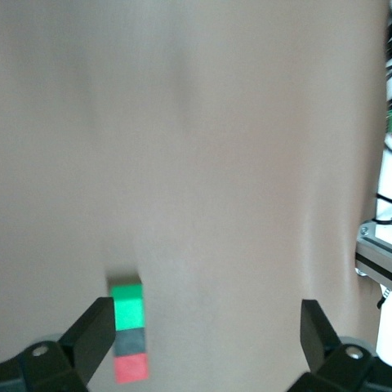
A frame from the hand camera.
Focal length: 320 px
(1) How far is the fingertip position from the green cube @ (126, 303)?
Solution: 249 mm
